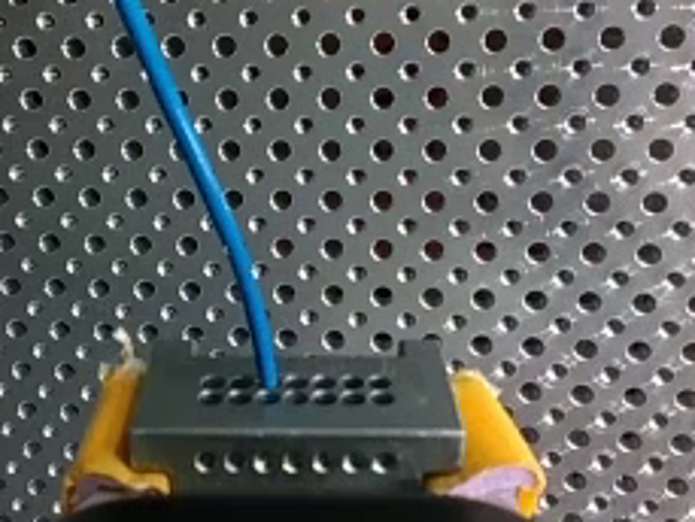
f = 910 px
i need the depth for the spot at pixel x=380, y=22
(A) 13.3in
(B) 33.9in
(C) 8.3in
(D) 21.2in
(A) 13.3in
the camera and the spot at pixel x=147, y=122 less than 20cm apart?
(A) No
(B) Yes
(A) No
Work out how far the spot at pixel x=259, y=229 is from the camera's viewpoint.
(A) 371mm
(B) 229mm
(A) 371mm
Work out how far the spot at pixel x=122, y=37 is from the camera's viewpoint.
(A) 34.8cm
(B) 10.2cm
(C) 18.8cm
(A) 34.8cm
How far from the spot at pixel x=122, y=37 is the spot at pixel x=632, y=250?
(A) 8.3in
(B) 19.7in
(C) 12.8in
(A) 8.3in
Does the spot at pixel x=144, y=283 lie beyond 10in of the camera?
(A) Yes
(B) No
(A) Yes
